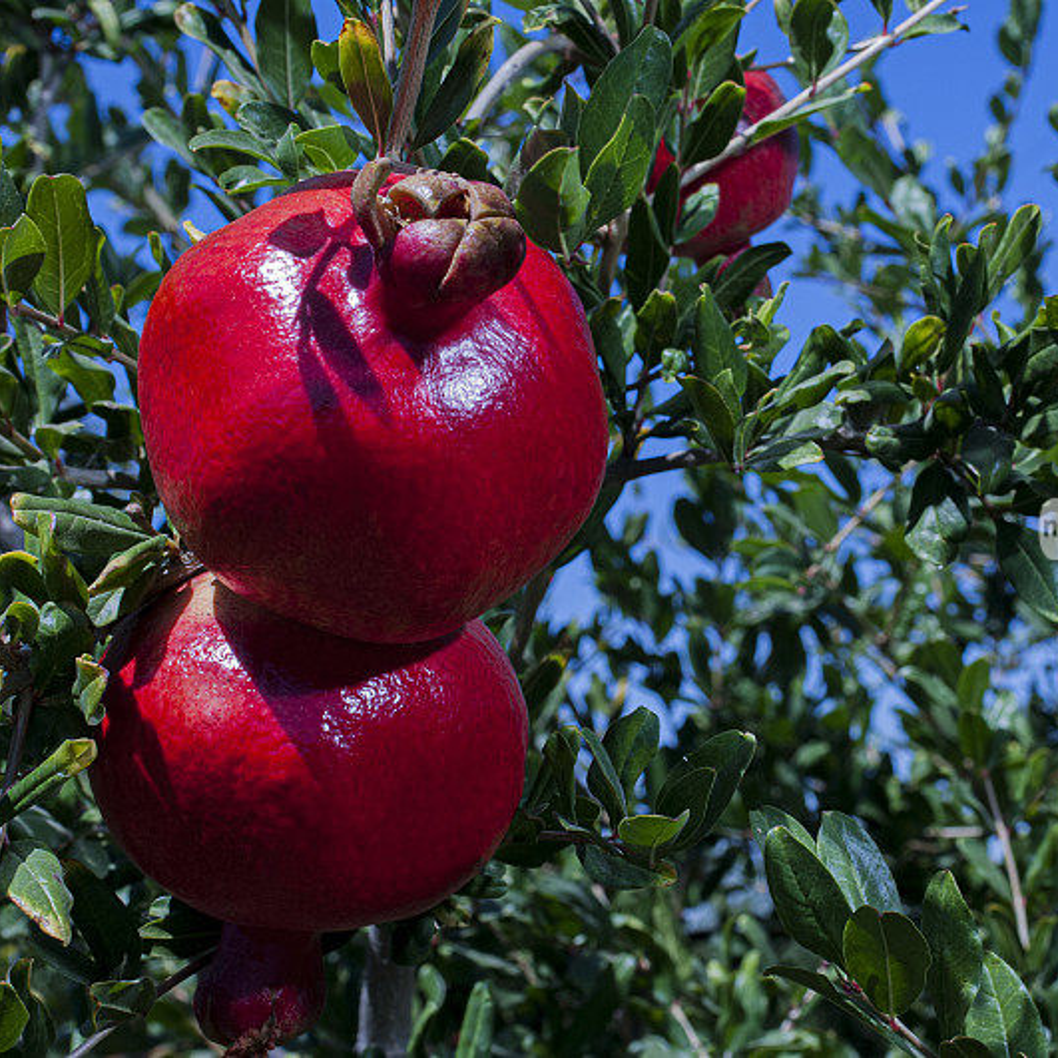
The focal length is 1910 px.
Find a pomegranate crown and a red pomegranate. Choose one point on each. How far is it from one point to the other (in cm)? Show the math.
Pomegranate crown: at (439, 234), depth ≈ 38.8 cm
Red pomegranate: at (373, 403), depth ≈ 40.1 cm
Gap in the image plane ≈ 3.7 cm
Depth gap = 40.1 − 38.8 = 1.3 cm
Straight-line distance = √(gap in the image plane² + depth gap²) = √(3.7² + 1.3²) = 3.9 cm
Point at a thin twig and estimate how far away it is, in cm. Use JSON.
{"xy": [1009, 861], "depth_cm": 75.7}
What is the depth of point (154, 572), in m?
0.471
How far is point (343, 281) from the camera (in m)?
0.408
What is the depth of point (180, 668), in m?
0.445
